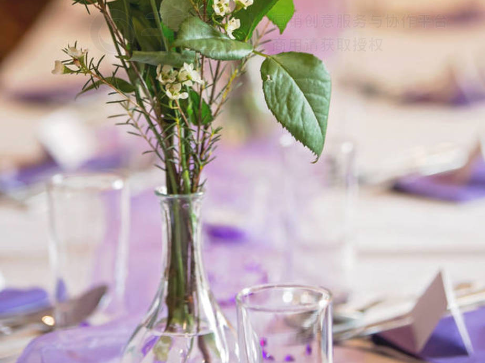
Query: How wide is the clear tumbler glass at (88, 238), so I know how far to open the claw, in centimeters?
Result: 6.0 centimeters
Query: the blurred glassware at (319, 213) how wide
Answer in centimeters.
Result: Approximately 5.9 centimeters.
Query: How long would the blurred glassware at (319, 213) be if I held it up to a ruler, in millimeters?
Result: It comes to about 112 millimeters.
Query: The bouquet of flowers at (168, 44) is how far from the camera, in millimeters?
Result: Somewhere near 841 millimeters.
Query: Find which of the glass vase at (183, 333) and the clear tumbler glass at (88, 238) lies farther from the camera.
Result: My answer is the clear tumbler glass.
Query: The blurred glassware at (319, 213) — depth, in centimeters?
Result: Maybe 112.9 centimeters.
